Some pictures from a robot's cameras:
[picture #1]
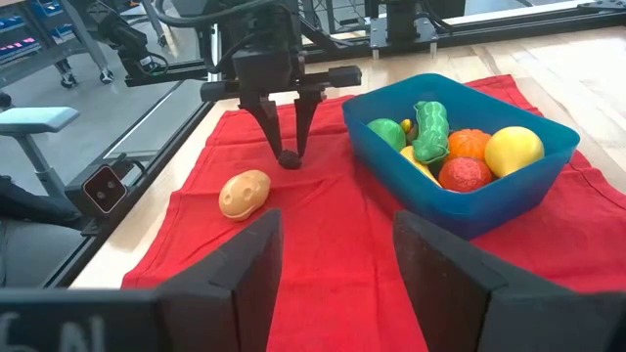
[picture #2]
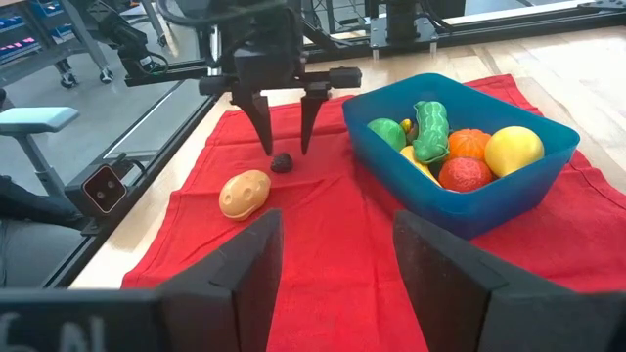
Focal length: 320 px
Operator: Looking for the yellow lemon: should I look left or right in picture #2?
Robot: Right
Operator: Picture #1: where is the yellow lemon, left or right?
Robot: Right
